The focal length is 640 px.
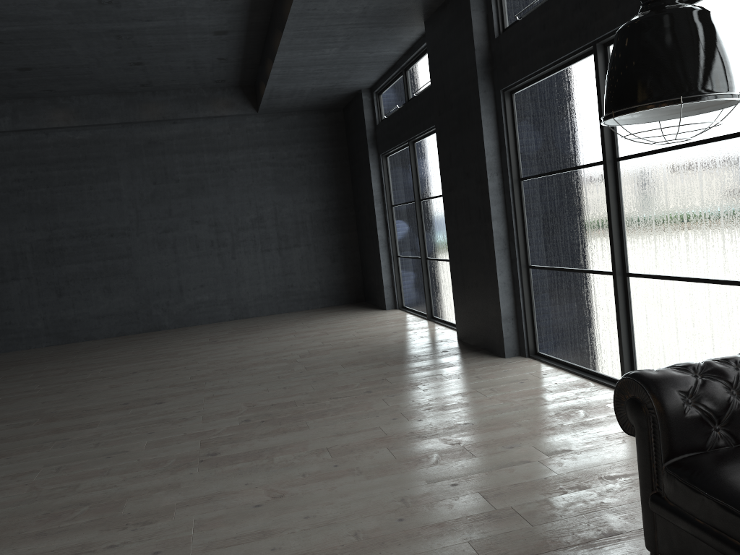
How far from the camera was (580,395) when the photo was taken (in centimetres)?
501

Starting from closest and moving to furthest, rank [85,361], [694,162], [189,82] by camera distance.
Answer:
1. [694,162]
2. [85,361]
3. [189,82]

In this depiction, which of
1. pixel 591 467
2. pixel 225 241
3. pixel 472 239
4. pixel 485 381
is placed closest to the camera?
pixel 591 467

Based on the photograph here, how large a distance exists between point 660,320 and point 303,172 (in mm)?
8793

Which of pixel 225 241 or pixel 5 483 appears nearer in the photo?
pixel 5 483

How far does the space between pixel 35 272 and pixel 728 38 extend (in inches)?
439

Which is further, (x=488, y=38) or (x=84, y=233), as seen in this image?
(x=84, y=233)

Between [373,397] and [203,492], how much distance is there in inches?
80.3

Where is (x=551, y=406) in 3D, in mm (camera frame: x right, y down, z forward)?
(1364, 1021, 4829)

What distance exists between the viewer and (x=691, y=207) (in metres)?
4.12

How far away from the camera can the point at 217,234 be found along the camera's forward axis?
39.5 feet

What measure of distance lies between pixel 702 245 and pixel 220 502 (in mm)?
3369

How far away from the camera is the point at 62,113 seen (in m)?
11.2

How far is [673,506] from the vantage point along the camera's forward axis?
245cm

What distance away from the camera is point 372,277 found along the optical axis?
11882 mm

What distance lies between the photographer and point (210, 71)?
10.6 metres

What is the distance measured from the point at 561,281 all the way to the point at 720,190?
208 centimetres

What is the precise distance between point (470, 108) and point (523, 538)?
185 inches

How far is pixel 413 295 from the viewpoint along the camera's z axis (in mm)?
10413

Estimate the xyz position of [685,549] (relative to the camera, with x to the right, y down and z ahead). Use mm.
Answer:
(1201, 1060, 2439)

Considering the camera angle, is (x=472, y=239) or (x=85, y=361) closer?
(x=472, y=239)

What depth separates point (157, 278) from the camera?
11833 millimetres

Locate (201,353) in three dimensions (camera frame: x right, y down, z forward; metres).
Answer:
(-2.35, 1.15, 8.95)
